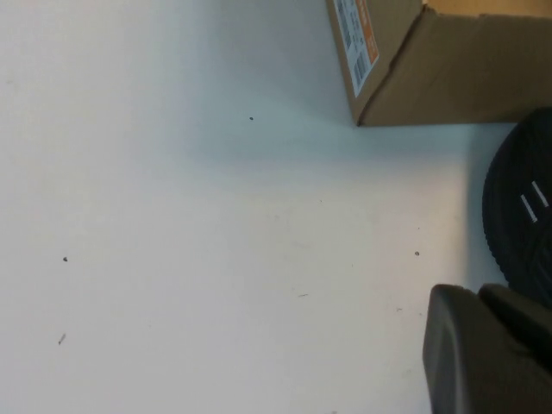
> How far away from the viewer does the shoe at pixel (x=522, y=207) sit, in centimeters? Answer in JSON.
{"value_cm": 38.0}
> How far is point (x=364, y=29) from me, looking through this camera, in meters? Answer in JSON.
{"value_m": 0.383}
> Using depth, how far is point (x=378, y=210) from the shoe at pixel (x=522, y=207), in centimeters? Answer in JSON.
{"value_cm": 10.1}
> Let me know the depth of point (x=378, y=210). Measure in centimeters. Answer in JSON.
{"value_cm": 39.3}
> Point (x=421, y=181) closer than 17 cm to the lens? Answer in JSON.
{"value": false}
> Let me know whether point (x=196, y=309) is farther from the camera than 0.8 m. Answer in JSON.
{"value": false}
